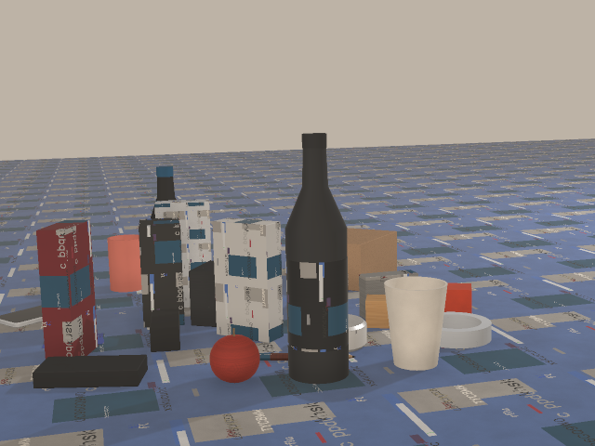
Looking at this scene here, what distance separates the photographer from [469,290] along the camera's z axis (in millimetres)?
1222

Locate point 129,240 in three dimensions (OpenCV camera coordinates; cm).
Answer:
(-30.7, 3.1, 145.0)

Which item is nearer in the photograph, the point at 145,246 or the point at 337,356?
the point at 337,356

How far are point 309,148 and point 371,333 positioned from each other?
35.1cm

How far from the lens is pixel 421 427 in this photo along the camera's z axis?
2.705ft

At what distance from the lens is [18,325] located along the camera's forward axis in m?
1.237

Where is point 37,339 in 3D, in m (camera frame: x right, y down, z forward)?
(-0.385, 0.173, 1.173)

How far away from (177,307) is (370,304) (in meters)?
0.299

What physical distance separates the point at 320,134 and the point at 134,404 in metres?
0.381

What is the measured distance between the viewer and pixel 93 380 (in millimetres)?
965

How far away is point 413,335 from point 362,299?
26.2cm

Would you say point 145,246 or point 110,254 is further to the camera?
point 110,254

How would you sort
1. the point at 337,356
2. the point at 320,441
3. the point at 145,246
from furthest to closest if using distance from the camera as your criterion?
1. the point at 145,246
2. the point at 337,356
3. the point at 320,441

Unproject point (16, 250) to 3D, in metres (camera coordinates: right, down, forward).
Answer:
(-0.682, 0.066, 1.921)

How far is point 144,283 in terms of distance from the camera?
1212mm

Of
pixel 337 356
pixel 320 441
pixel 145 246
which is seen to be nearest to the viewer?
pixel 320 441

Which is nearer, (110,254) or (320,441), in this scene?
(320,441)

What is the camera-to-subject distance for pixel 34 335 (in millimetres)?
1192

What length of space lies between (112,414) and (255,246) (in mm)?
333

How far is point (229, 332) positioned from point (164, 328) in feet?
0.358

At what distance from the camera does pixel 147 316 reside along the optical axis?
4.002ft

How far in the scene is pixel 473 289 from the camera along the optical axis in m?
1.421

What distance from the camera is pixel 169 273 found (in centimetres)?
121.7
